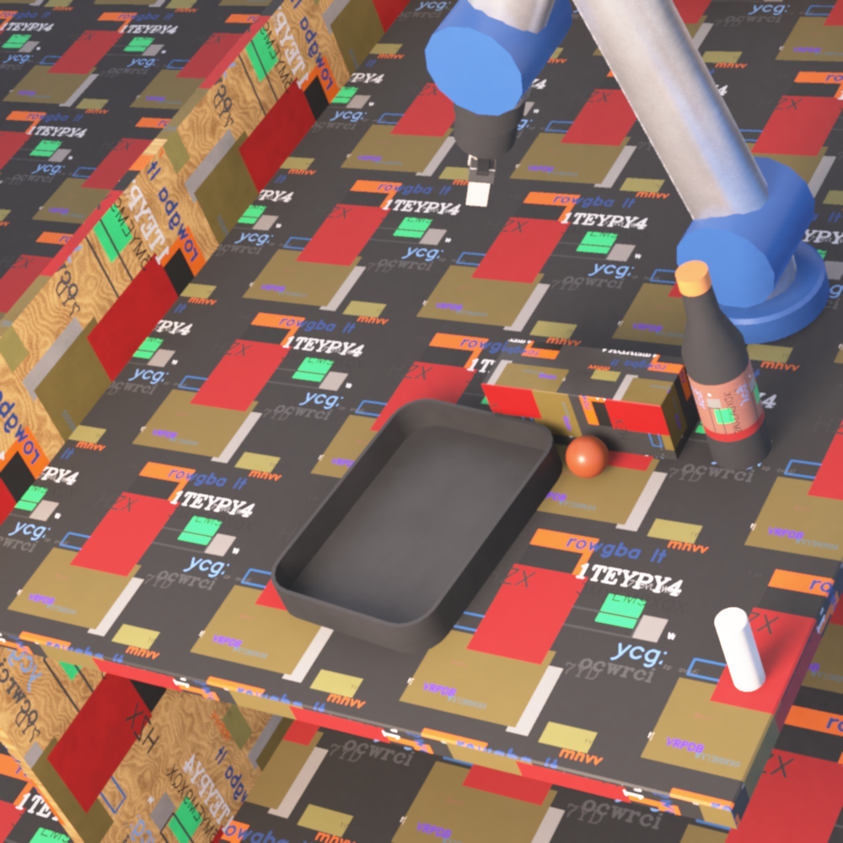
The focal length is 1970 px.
Operator: Give your best guess for how wide the box located at <596, 395> is.
1: 0.05 metres
2: 0.03 metres
3: 0.09 metres
Robot: 3: 0.09 metres
Operator: Determine the length of the box located at <596, 395>.
1: 0.38 metres
2: 0.22 metres
Robot: 2: 0.22 metres
Operator: Figure out whether the box located at <596, 395> or the cylinder located at <740, 649> is nearer the camera.
1: the cylinder
2: the box
Robot: 1: the cylinder
Operator: For a two-finger grasp, how wide is the cylinder located at <740, 649>?
1: 0.03 metres
2: 0.01 metres
Robot: 1: 0.03 metres
Operator: how wide would u say the ball located at <587, 456> is
1: 0.04 metres
2: 0.07 metres
3: 0.02 metres
Robot: 1: 0.04 metres
Operator: How much jaw opening does the bottle located at <721, 375> require?
1: 0.09 metres
2: 0.06 metres
Robot: 2: 0.06 metres
